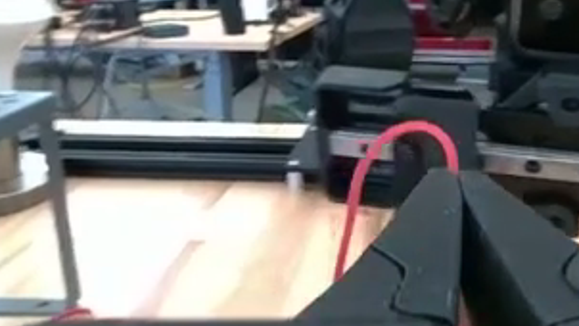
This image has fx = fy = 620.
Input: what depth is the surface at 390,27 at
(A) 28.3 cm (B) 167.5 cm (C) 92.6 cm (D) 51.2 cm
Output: (D) 51.2 cm
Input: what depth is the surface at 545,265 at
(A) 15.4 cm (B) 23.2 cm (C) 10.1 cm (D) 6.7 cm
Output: (D) 6.7 cm
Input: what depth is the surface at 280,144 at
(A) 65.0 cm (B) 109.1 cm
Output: (A) 65.0 cm
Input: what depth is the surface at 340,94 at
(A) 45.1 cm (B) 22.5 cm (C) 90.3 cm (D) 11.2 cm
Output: (B) 22.5 cm
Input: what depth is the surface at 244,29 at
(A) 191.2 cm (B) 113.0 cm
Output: (A) 191.2 cm
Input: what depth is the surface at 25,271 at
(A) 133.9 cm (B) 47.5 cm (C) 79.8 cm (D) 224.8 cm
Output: (B) 47.5 cm
